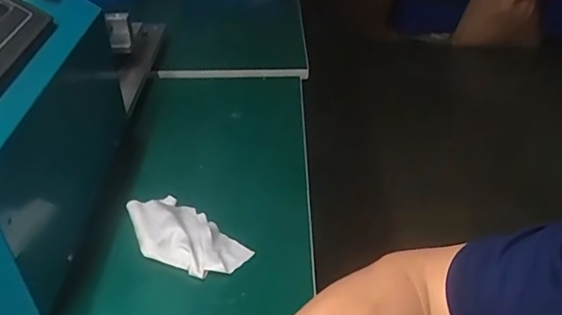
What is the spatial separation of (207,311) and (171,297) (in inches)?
1.50

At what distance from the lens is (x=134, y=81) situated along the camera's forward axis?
733 mm

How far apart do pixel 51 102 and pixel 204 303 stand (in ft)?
0.95

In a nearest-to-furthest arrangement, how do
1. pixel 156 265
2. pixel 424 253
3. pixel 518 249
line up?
pixel 518 249
pixel 424 253
pixel 156 265

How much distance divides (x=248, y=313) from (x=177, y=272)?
0.08 m

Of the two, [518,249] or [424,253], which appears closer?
[518,249]

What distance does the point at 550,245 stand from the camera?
0.32 m

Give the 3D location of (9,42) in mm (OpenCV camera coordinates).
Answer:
(-221, -94, 418)

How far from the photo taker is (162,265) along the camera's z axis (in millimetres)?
473

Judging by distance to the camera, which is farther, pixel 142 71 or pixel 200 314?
pixel 142 71

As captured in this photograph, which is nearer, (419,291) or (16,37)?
(419,291)

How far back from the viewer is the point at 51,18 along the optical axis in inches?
18.78

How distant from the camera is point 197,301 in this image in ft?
1.45

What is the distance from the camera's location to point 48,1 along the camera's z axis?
500mm

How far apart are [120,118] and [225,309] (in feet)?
0.95

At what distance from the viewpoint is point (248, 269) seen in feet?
1.55

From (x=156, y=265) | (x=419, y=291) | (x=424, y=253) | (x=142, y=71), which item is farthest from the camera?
(x=142, y=71)

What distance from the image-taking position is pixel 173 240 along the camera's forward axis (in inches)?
18.88

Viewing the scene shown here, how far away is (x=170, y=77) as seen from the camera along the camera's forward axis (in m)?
0.78

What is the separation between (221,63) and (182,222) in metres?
0.91

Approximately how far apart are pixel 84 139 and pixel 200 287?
0.796 ft

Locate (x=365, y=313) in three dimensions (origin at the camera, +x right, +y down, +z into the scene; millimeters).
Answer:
(58, 107, 353)

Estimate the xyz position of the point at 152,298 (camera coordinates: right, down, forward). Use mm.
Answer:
(-113, 124, 451)
